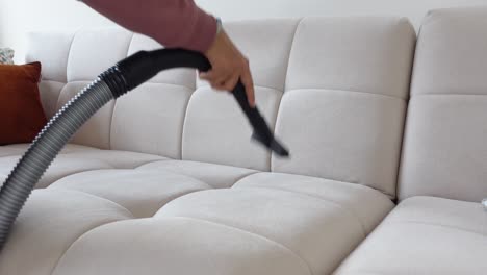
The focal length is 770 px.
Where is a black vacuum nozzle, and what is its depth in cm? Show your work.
Location: (199, 61)
Edge pixels: (136, 53), (288, 153)
Size in pixels = √((288 - 136)² + (153 - 53)²) = 182 px
True size ≈ 38.0 cm
Distance from the camera = focal length × true size / size in pixels = 770 × 38.0 / 182 = 160.8 cm
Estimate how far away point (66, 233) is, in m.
1.792
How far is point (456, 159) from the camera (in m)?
2.374
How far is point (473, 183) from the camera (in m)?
2.341
